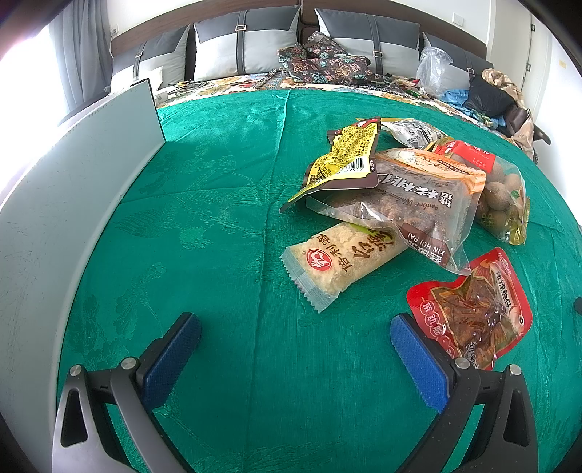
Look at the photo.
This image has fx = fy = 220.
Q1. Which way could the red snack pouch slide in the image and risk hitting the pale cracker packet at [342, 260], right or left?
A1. left

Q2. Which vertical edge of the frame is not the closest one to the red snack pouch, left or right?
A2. left

